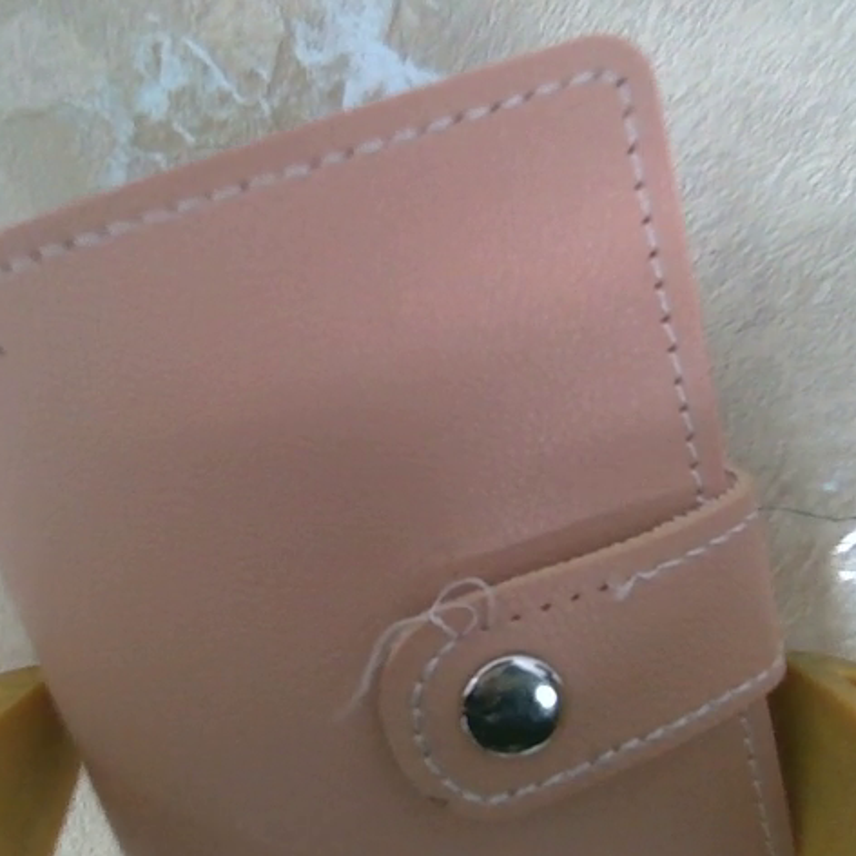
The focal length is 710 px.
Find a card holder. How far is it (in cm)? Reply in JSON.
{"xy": [338, 418], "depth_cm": 6.5}
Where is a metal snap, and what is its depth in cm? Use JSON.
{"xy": [514, 704], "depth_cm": 6.7}
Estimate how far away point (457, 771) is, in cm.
6.8
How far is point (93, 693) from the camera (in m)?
0.072
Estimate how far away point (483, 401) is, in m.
0.066
